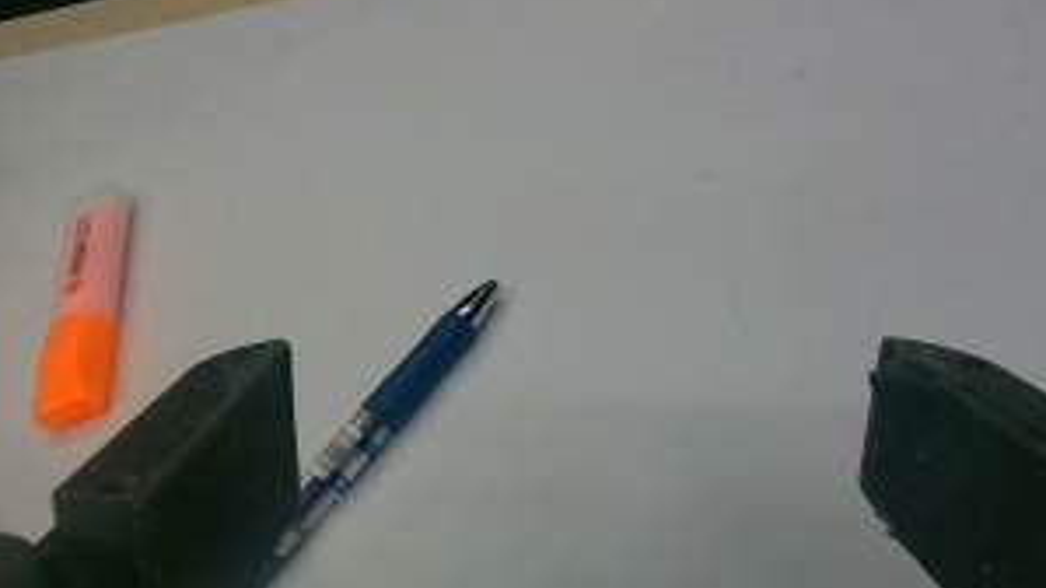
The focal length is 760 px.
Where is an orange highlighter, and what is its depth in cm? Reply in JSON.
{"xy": [75, 362], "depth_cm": 26.0}
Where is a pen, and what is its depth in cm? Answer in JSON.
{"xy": [390, 407], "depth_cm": 21.0}
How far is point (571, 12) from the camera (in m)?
0.307
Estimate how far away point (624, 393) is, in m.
0.198
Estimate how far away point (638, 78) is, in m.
0.270
